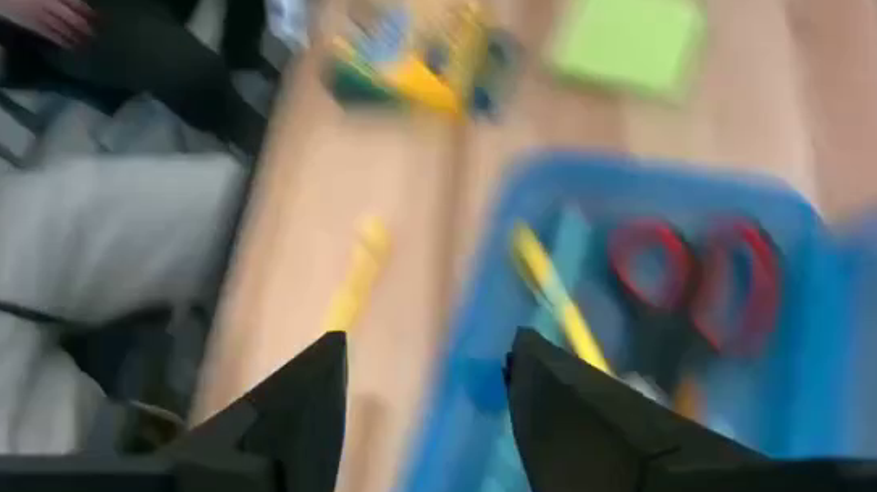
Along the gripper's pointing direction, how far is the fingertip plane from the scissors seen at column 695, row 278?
12.9 cm
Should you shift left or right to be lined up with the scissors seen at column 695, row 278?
right
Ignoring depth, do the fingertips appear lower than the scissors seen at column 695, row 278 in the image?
yes
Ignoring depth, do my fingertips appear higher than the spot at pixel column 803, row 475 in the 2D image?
yes
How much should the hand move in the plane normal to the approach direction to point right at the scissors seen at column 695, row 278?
13.8 cm right and 3.6 cm down
